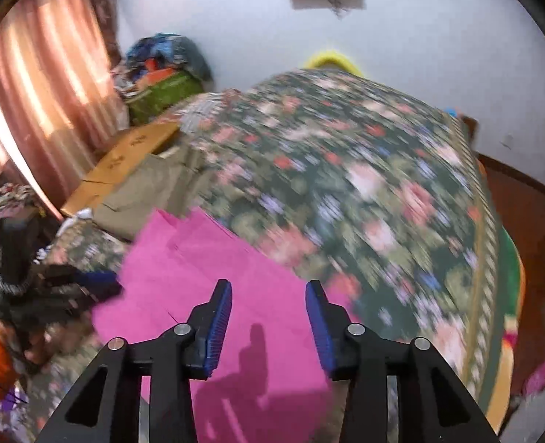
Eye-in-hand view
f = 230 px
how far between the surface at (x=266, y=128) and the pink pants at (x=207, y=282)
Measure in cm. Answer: approximately 38.8 cm
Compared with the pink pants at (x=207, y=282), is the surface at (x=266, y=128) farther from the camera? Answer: yes
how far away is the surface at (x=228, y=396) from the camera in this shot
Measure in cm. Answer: approximately 12.9 cm
